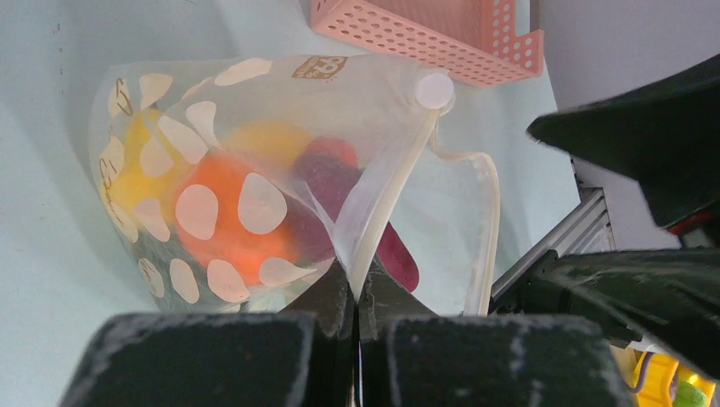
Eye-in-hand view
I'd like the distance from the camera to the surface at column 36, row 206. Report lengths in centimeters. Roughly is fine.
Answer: Approximately 25 cm.
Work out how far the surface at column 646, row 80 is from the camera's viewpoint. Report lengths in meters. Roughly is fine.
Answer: Approximately 0.58 m.
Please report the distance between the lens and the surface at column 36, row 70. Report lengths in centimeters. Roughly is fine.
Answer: Looks like 25 cm.
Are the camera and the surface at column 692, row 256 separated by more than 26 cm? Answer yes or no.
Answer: no
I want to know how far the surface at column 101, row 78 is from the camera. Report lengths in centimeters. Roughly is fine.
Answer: The camera is 27 cm from the surface at column 101, row 78.
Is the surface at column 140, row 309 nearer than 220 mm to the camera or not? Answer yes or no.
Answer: no
